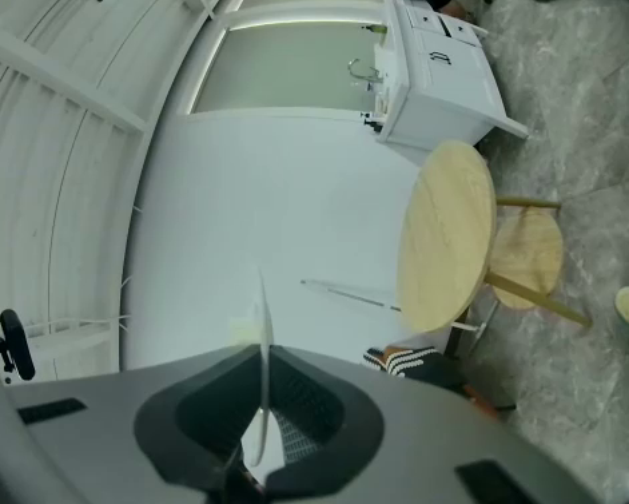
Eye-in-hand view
Question: Say whether the spot at x=379, y=112 is located less than 0.6 metres from the camera that shot this.
Answer: No

Question: Find the depth of the spot at x=267, y=76. I need it in meters. Leave out the unit.
Answer: 1.41

Question: depth of the spot at x=130, y=161
I need it in meters. Leave out the unit.
Answer: 1.15

Question: Give me the depth of the spot at x=293, y=312. I need it in meters. Leave out the unit.
Answer: 1.24

Question: In this picture, how far from the camera is the spot at x=162, y=290? I need it in meters. Leave out the unit.
Answer: 1.29

Question: How much distance lies between the spot at x=162, y=290 and the spot at x=168, y=282, point to point? I need it in meters. Leave out the unit.
Answer: 0.11

Question: I'd like the distance from the camera to the spot at x=119, y=290. I need it in meters. Leave out the unit.
Answer: 1.19

